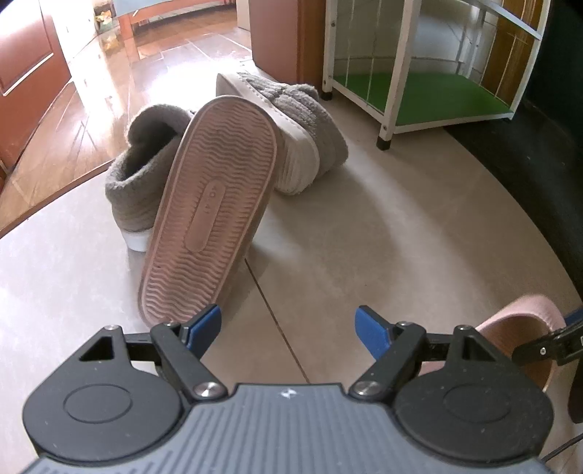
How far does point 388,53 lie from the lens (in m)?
0.454

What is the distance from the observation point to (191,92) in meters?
0.508

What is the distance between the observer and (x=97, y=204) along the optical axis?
1.093ft

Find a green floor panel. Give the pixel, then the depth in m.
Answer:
(430, 95), 0.431 m

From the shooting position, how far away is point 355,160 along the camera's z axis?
369 millimetres

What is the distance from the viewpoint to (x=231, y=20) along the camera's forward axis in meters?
1.020

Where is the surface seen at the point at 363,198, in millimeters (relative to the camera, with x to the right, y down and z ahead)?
(95, -63, 331)

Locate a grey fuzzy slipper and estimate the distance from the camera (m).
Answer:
(145, 175), 0.226 m

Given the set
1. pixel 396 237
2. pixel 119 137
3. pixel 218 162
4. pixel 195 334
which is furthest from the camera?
pixel 119 137

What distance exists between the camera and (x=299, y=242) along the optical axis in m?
0.296

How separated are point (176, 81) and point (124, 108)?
0.498ft

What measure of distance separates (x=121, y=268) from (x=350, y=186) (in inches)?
12.04

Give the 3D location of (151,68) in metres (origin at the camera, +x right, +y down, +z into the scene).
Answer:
(-0.441, -0.575, 0.647)

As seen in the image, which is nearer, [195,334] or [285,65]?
[195,334]

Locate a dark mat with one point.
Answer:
(539, 175)

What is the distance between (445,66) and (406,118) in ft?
1.346

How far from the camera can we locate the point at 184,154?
0.778 ft

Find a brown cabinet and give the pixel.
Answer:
(26, 73)

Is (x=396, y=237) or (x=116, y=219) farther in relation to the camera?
(x=396, y=237)

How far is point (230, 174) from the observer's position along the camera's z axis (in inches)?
9.69

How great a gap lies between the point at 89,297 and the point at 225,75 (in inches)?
13.62
